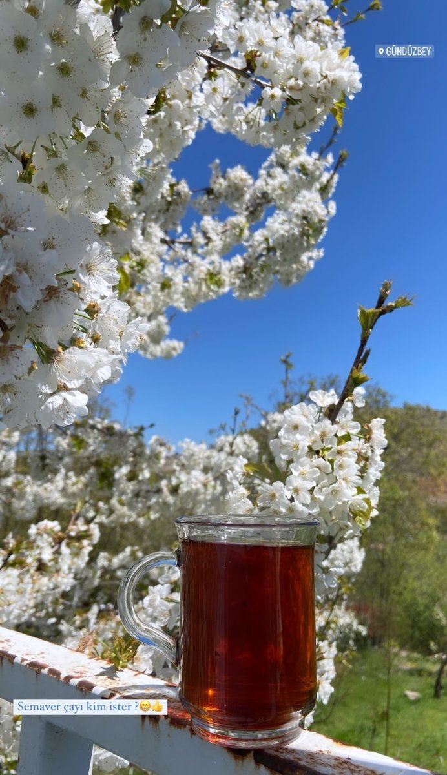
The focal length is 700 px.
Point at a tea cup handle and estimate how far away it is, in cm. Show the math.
Pixel: (129, 608)
Edge pixels: (139, 559), (176, 666)
Size in pixels = √((176 - 139)² + (666 - 559)²) = 113 px
Physical size ≈ 5.7 cm
Distance = focal length · physical size / size in pixels = 700 · 5.7 / 113 = 35.3 cm
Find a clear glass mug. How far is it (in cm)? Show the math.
Pixel: (238, 624)
Edge pixels: (229, 515), (250, 747)
Size in pixels = √((250 - 229)² + (747 - 515)²) = 233 px
Physical size ≈ 10.4 cm
Distance = focal length · physical size / size in pixels = 700 · 10.4 / 233 = 31.2 cm
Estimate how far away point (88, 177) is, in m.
0.363
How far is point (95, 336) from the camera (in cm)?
35.3
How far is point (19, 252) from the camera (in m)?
0.279
